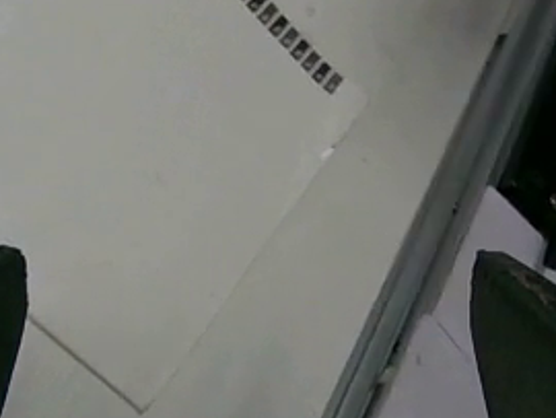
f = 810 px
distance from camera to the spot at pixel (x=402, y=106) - 17.1 inches
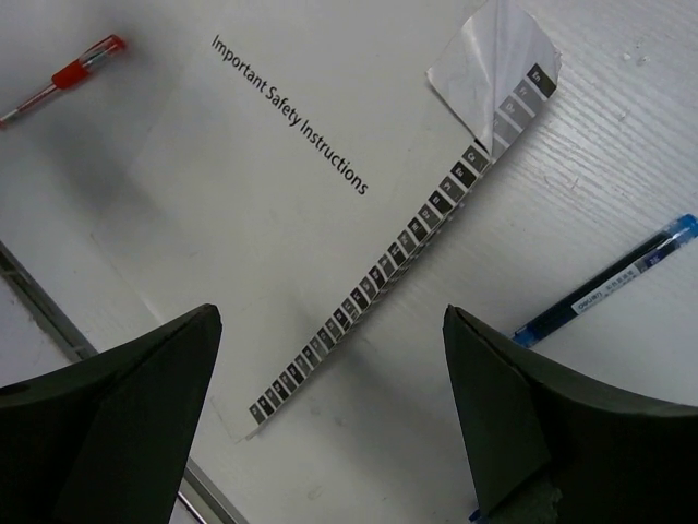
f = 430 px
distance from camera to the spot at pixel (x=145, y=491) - 3.8 inches
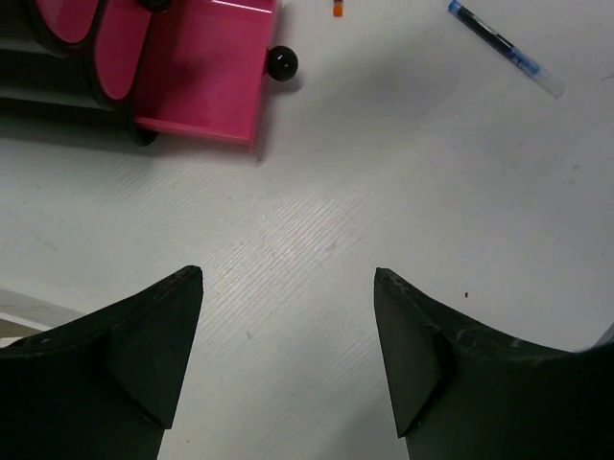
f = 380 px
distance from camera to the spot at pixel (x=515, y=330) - 12.2 inches
